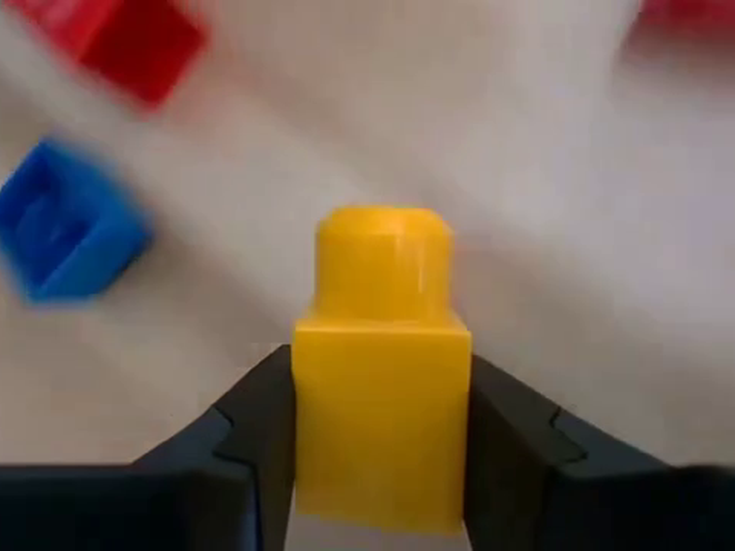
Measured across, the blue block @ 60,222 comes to 3.7 centimetres.
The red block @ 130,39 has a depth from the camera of 12.5 centimetres.
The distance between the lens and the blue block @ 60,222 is 12.7 centimetres.
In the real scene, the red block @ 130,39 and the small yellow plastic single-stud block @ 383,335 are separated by 10.1 centimetres, point to point.
